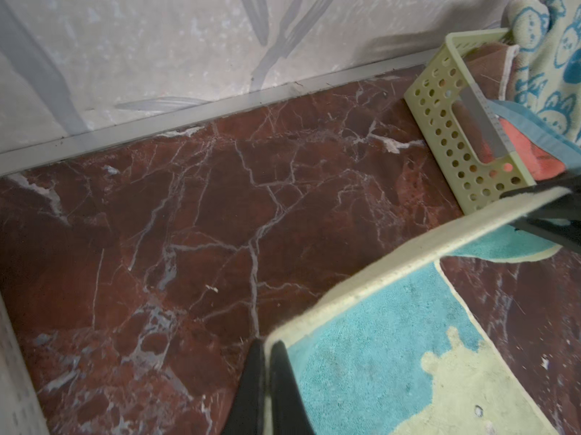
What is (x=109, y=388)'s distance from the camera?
0.176 meters

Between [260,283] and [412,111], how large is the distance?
0.308 metres

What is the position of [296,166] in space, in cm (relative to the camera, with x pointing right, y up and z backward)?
(0.6, 5.5, -28.3)

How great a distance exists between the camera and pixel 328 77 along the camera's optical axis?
1.158ft

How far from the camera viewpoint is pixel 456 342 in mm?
277

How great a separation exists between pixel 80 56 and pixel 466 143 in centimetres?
39.7

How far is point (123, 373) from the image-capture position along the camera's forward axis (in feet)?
0.593

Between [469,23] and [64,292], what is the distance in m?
0.673

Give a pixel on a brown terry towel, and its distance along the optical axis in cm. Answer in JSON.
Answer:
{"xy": [489, 70], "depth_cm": 32.2}

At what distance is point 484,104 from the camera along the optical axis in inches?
10.80

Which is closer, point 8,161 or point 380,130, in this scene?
point 8,161

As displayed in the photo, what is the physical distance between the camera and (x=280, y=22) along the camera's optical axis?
257 mm

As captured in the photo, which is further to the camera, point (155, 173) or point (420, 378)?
point (420, 378)

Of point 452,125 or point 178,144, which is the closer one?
point 178,144

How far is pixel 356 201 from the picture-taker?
0.294 meters

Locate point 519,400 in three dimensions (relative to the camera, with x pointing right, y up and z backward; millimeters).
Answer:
(240, -181, -281)

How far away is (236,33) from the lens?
0.240 metres

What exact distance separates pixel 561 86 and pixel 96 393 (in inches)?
26.00
